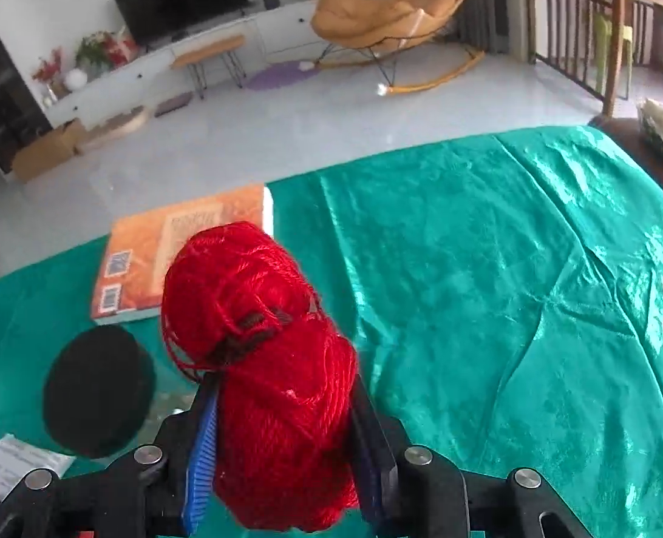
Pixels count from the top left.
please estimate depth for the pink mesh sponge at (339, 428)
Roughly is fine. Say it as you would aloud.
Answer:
not in the image
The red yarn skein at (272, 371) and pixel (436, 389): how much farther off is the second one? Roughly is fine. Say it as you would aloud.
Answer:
seventeen centimetres
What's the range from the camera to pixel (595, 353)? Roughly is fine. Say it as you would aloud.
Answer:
twenty-four centimetres
